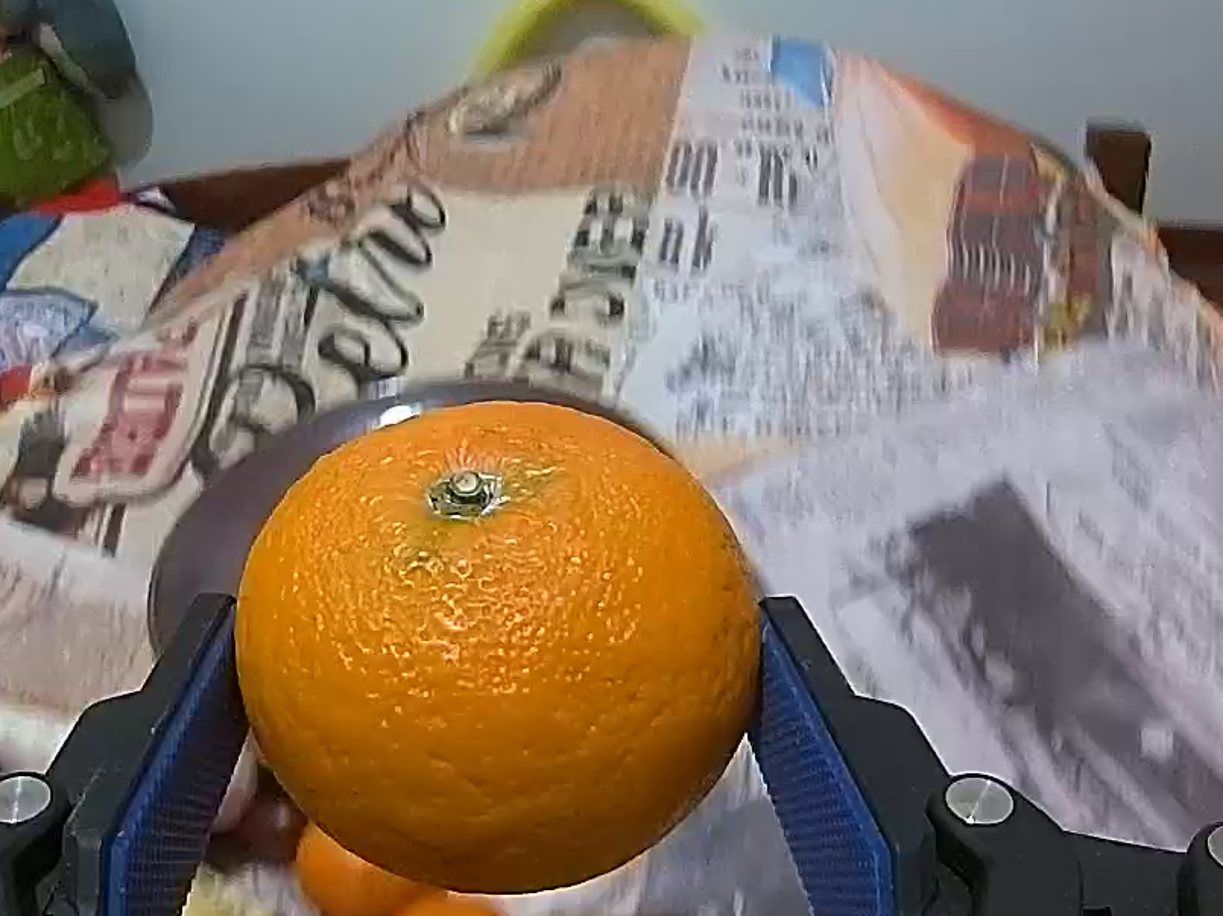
Determine whether the newspaper-print cloth @ 951,397 must move left or right to become horizontally centred in the image.
left

Please say whether the stickered orange @ 496,609 is too wide for gripper fingers that open to 9 centimetres.
nope

right or left: where does the newspaper-print cloth @ 951,397 have to go to get to the stickered orange @ 496,609?
left

With respect to the camera, is the newspaper-print cloth @ 951,397 moved farther or closer when it's brought to the stickered orange @ 496,609?
closer

The stickered orange @ 496,609 stays where it is. Does the newspaper-print cloth @ 951,397 need to move up or down in the image to get there?
down

